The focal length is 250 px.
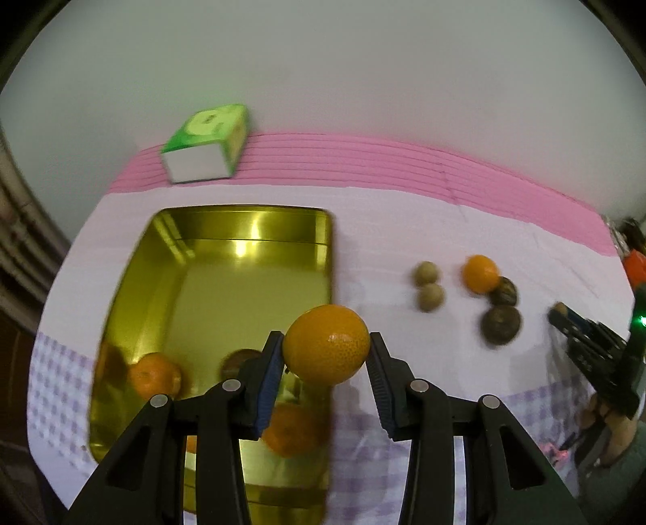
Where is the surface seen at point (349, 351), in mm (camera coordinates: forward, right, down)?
(99, 10, 33)

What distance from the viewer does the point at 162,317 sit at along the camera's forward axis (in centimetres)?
18.9

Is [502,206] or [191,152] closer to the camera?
[191,152]

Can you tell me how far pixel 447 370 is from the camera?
0.180m

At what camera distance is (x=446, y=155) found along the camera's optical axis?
1.167ft

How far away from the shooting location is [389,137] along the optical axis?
1.187 ft

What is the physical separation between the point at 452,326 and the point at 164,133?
0.536 m

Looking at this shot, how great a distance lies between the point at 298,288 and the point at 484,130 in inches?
16.38

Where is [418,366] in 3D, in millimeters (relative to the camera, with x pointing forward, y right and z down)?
(182, 77, 77)

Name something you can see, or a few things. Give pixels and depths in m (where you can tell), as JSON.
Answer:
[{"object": "gold tin", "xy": [225, 259], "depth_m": 0.226}, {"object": "dark fruit", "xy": [238, 359]}]

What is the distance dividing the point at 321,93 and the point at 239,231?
10.10 inches

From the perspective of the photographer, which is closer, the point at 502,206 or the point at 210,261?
the point at 210,261

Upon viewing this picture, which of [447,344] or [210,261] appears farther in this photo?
[210,261]

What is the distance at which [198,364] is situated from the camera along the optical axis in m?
0.172

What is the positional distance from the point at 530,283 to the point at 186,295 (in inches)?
15.25

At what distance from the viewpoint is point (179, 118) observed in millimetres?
319

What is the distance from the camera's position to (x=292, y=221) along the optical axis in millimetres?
214

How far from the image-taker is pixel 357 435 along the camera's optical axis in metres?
0.153
